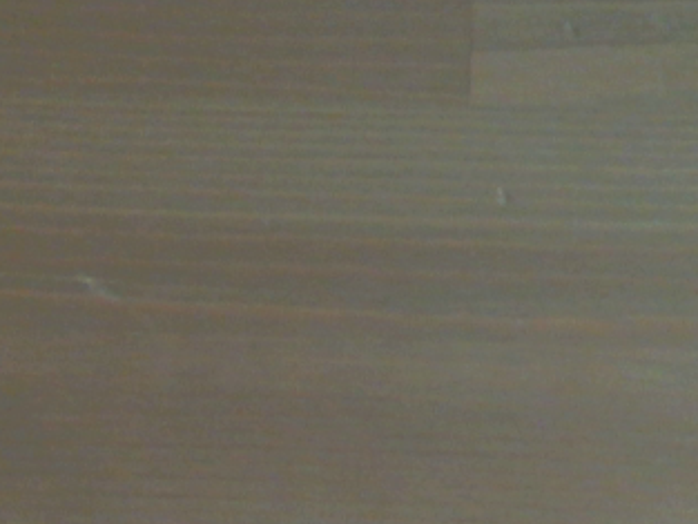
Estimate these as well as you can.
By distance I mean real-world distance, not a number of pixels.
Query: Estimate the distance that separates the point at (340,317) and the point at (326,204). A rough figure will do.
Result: 0.02 metres
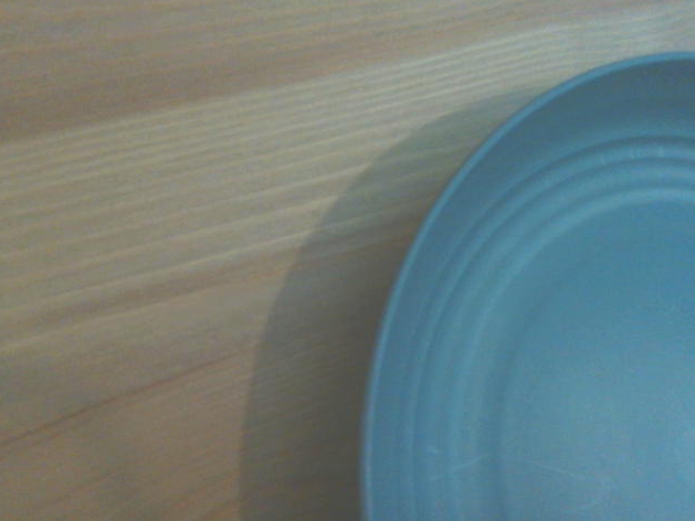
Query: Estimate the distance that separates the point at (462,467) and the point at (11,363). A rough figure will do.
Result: 0.10 metres
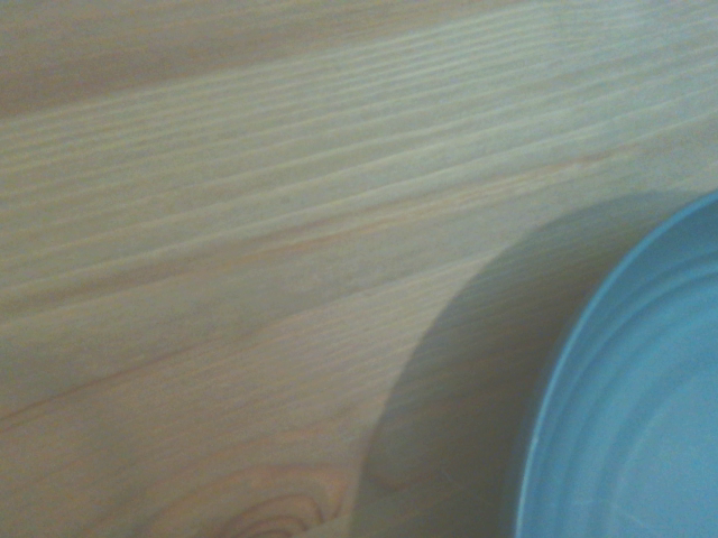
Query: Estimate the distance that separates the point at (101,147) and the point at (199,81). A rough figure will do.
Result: 0.03 metres
